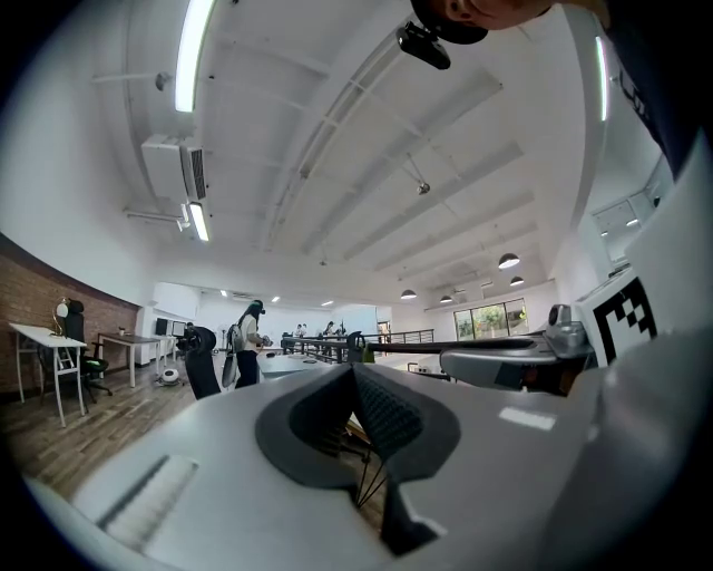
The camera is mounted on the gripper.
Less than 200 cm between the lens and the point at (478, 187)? no
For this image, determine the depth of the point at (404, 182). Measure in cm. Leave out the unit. 284.3
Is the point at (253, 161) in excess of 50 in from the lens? yes
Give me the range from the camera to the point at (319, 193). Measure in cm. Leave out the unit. 297.3
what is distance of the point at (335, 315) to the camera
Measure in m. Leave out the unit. 6.324
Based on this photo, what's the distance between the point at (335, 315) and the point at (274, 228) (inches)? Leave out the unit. 154.5
